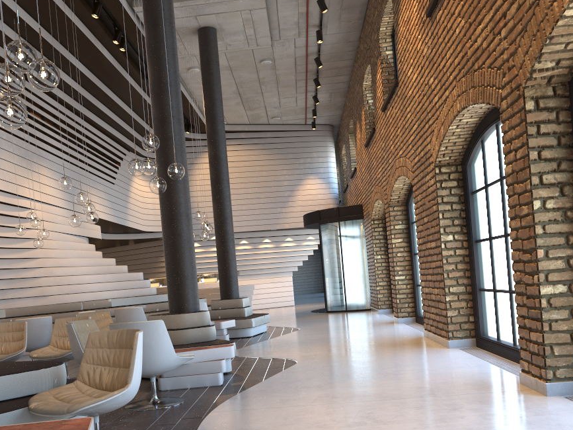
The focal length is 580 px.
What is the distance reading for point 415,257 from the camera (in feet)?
35.1

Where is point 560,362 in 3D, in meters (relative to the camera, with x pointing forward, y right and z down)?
(4.18, 1.98, 1.07)

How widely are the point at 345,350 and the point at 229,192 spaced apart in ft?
16.3

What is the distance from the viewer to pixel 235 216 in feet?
63.9

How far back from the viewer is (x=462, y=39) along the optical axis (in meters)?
5.88

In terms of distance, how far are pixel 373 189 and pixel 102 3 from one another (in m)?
6.48

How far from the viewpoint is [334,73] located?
15516 millimetres

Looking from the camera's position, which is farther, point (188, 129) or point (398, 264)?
point (188, 129)

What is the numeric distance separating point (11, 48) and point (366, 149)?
438 inches

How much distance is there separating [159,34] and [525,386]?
5.53 meters

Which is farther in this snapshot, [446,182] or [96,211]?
[96,211]

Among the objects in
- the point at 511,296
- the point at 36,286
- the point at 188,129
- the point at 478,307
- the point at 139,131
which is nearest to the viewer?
the point at 511,296

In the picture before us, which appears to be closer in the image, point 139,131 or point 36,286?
point 36,286

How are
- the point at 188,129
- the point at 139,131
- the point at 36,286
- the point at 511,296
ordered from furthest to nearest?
the point at 188,129 > the point at 139,131 > the point at 36,286 > the point at 511,296

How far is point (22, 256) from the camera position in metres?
10.5

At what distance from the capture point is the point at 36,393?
147 inches

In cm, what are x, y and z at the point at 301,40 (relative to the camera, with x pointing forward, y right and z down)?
(1327, 30, -375)

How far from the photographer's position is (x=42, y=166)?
37.2ft

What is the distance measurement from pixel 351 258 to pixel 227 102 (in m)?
5.77

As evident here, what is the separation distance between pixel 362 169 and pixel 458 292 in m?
8.04

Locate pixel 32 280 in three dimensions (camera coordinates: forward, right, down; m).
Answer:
(10.67, -4.75, 1.22)

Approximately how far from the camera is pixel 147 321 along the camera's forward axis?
4769 mm

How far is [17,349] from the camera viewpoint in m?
7.04
